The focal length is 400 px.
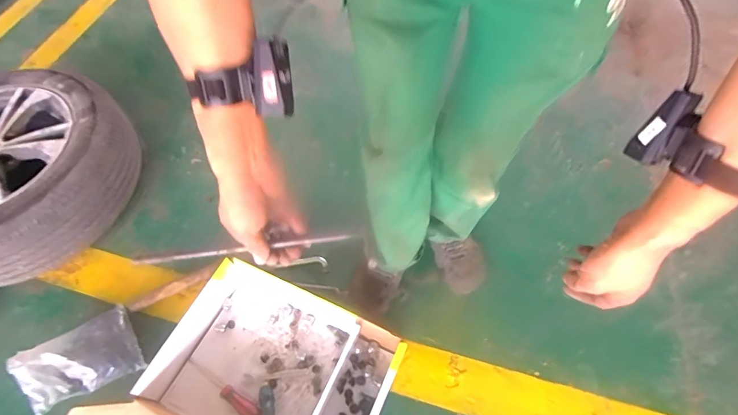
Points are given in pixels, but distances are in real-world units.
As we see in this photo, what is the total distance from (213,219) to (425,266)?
55.1 cm

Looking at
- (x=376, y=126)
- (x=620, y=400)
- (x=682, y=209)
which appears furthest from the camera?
(x=620, y=400)

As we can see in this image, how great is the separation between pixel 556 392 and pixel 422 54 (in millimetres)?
747

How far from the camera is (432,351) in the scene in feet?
2.987

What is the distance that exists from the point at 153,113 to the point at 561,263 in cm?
127.7

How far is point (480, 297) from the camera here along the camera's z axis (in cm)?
98.4

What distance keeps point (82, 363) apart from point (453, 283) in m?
0.840

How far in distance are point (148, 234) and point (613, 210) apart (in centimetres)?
123.7

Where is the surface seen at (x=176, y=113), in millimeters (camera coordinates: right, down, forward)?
(-623, -302, 1267)

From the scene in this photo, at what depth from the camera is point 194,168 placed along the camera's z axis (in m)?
1.183

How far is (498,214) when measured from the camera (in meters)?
1.109

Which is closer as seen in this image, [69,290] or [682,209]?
[682,209]

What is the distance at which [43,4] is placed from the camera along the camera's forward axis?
1699 mm

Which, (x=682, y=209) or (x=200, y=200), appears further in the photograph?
(x=200, y=200)

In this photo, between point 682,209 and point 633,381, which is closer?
point 682,209

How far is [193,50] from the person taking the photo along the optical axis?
36.0cm

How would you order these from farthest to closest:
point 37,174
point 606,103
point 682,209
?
point 606,103
point 37,174
point 682,209

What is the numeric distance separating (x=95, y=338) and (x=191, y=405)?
28.1 centimetres

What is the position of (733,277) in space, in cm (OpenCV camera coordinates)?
(84.9, 16.6, 101.1)

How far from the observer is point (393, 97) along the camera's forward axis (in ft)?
1.893

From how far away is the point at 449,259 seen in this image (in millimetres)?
967

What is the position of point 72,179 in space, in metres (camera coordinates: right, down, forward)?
(-0.705, -0.067, 0.913)

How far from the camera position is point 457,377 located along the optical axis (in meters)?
0.872
